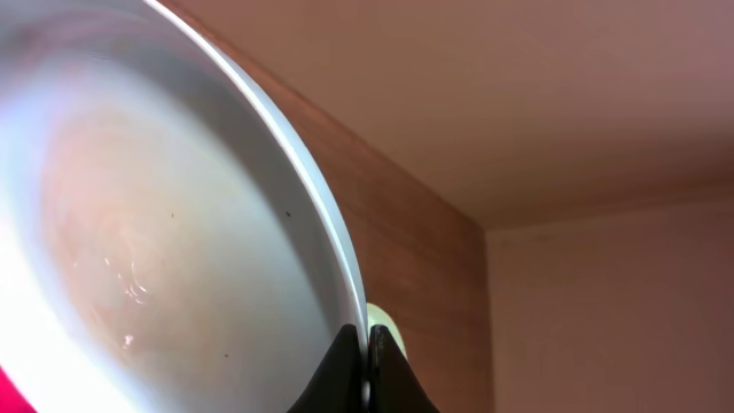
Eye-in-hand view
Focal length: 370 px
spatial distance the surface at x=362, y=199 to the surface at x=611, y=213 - 53.6 centimeters
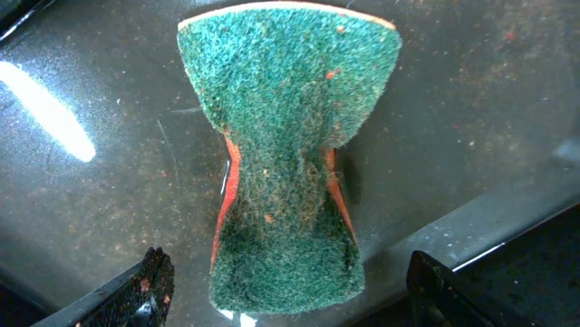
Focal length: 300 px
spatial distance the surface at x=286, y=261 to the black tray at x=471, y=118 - 9.0 centimeters
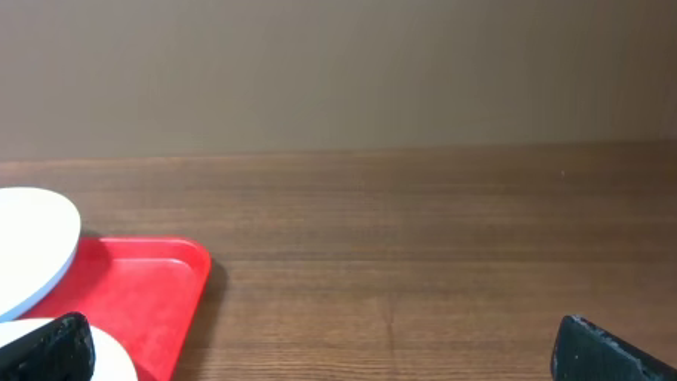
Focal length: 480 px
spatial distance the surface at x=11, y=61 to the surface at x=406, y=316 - 54.4 centimeters
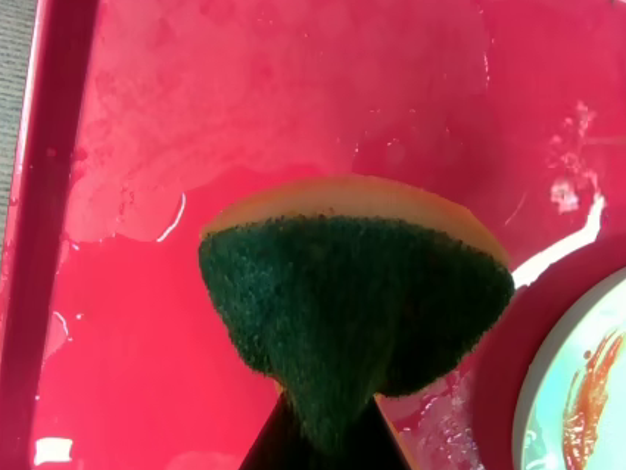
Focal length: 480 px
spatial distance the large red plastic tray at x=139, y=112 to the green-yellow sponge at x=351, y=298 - 13.7 centimeters
